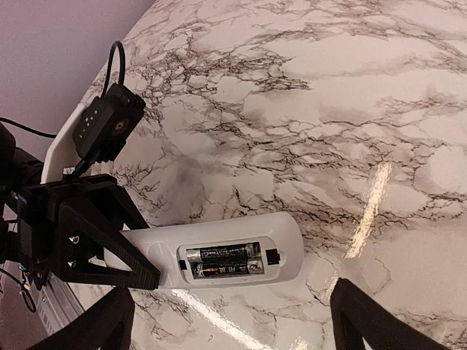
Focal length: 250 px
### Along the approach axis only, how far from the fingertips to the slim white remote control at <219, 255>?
Approx. 0.044m.

